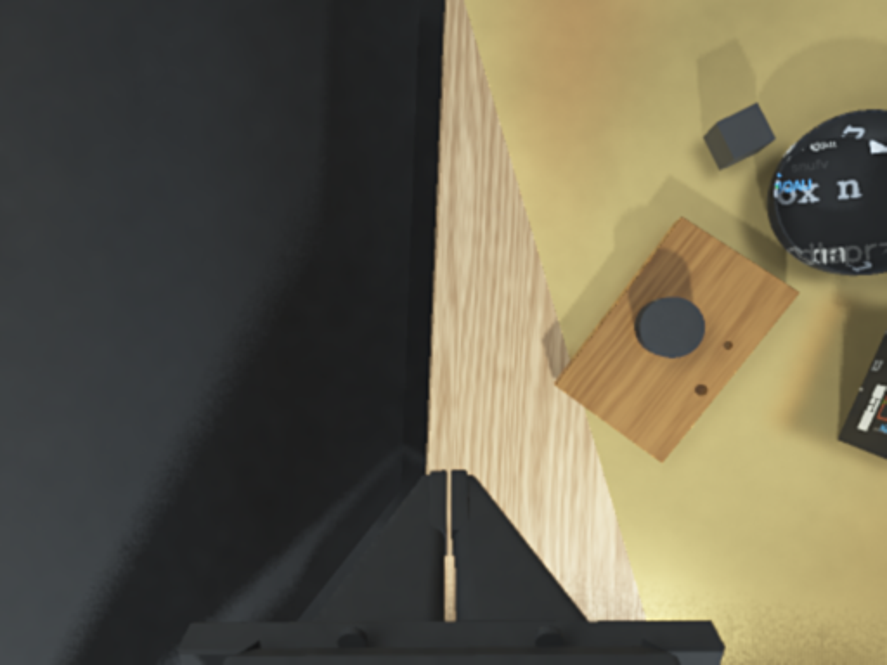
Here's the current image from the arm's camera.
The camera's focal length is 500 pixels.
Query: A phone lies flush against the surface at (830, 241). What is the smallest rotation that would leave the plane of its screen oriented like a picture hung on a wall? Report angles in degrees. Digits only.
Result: 90
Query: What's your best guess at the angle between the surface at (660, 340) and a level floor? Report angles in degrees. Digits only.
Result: 0
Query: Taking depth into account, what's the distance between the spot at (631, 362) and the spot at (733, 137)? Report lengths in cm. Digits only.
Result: 14.9
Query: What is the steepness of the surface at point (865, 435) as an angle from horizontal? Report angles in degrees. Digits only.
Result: 90
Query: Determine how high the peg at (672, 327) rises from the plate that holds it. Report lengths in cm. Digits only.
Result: 1.8
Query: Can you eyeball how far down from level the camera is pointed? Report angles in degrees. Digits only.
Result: 80
